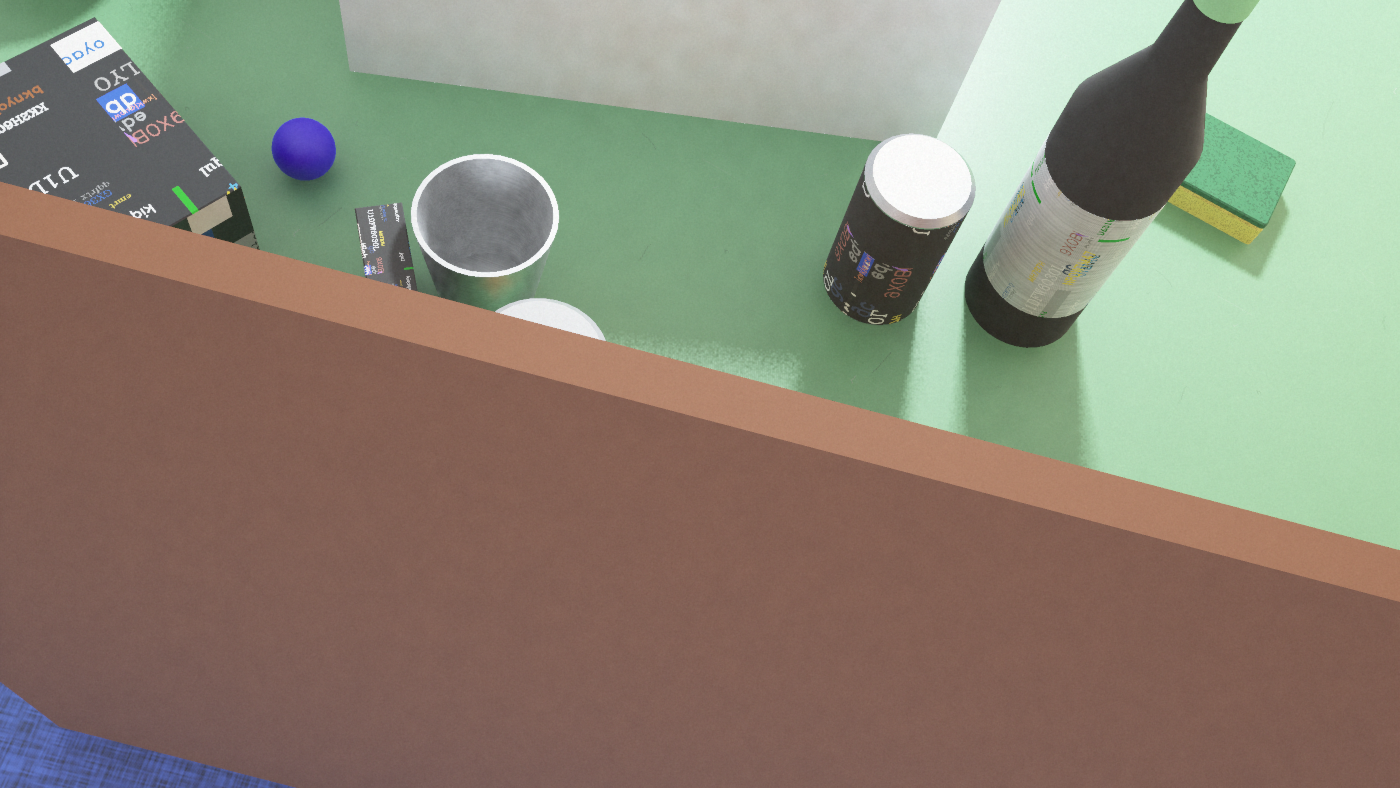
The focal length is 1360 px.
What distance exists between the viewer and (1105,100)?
0.712m

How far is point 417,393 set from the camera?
51.0 centimetres

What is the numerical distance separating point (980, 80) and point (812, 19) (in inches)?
7.58

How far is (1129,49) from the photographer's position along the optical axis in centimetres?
101.3

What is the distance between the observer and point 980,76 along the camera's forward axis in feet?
3.223

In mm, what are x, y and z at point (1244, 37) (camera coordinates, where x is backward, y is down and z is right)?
(-1034, -270, 413)

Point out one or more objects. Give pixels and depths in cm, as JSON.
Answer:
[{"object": "can", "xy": [897, 228], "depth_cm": 77.8}]

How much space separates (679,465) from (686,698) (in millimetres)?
326

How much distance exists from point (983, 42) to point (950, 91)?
4.99 inches

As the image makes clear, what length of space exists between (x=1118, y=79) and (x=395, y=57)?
0.463 m

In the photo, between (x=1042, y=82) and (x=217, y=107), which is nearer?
(x=217, y=107)

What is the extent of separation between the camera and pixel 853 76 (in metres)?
0.886

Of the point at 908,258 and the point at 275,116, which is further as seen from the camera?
the point at 275,116

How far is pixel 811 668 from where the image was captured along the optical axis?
0.698m

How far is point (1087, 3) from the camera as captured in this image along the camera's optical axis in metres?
1.028

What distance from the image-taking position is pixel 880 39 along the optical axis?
0.853m

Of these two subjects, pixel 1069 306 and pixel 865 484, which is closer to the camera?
pixel 865 484

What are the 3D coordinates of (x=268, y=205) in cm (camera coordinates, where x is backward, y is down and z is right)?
(-85.9, -11.9, -27.2)
